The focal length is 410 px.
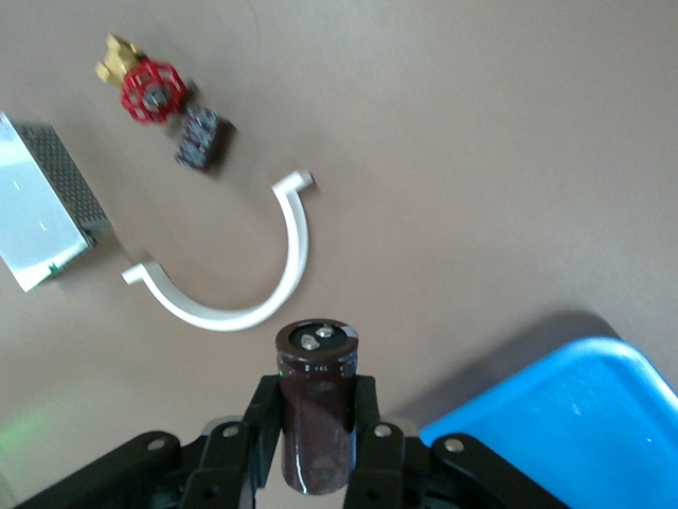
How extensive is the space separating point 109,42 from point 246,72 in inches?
4.39

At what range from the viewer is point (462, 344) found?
340 millimetres

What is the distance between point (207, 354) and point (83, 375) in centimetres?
16.2

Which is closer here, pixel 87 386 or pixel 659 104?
pixel 659 104

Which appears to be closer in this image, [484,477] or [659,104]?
[484,477]

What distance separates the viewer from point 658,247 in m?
0.29

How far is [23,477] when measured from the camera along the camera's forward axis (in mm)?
508

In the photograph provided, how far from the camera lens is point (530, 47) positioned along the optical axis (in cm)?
28.0

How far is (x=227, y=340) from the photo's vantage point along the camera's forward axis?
39.3cm

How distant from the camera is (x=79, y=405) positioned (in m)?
0.46

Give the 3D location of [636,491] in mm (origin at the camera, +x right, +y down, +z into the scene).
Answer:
(239, 189, 332)

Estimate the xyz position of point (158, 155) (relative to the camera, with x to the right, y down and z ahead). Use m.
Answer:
(-0.164, -0.093, 0.365)

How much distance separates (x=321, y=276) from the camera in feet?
1.16

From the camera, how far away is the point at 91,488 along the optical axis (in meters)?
0.09

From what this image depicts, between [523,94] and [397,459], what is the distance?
272 mm

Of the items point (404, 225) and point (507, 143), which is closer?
point (507, 143)

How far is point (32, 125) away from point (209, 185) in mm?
174

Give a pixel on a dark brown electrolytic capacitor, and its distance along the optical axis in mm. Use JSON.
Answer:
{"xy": [316, 419], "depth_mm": 146}
